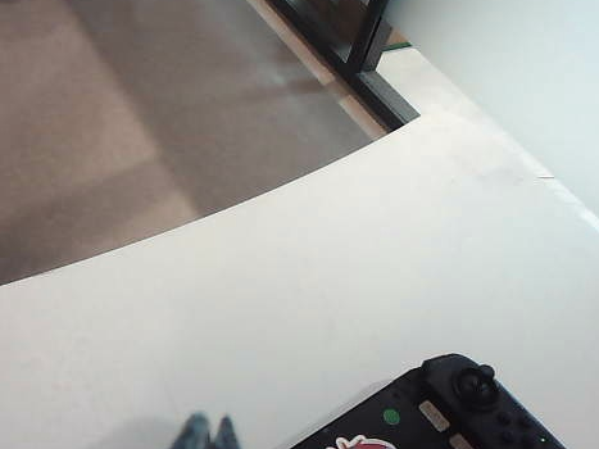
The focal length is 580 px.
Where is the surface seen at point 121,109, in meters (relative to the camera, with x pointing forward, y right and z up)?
(1.585, -0.494, 0.319)

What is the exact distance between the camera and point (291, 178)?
5.199 ft

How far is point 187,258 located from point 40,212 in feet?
3.323

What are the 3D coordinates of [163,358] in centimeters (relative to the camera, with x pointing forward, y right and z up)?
(38.0, -8.9, -8.8)

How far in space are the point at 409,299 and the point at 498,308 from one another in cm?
7.6

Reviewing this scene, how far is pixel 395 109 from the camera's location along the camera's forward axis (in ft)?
5.918

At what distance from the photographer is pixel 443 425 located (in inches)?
14.59

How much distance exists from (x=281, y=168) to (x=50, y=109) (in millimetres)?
638

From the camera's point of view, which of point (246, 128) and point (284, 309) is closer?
point (284, 309)

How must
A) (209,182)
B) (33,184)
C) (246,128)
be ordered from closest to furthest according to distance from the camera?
(33,184) → (209,182) → (246,128)

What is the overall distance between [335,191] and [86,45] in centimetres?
147.1

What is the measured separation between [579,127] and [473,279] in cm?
99.6

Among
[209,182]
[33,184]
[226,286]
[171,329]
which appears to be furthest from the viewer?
[209,182]

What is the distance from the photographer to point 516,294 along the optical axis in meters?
0.497

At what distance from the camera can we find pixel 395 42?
2140mm

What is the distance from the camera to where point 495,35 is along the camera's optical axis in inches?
57.04

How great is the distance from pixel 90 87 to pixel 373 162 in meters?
1.285

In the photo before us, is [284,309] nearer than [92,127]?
Yes

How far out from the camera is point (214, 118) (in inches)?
65.29

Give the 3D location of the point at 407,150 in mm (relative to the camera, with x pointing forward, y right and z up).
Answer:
(583, 107, 73)

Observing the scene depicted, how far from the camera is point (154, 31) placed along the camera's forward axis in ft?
6.066

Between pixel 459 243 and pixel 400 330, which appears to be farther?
pixel 459 243

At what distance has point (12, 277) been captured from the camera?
1.188 meters
